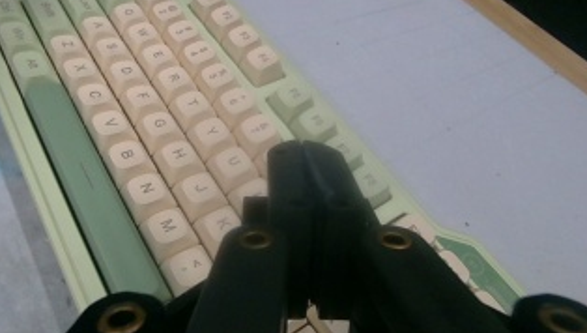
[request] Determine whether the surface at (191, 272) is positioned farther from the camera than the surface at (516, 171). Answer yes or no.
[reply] no
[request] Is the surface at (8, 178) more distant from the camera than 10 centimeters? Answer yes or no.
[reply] yes
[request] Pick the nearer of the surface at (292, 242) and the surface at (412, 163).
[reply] the surface at (292, 242)
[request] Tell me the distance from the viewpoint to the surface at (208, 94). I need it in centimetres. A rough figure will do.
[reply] 20 centimeters
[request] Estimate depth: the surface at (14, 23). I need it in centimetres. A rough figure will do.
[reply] 19 centimeters
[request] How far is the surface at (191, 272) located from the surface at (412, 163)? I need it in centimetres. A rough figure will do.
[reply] 15 centimeters
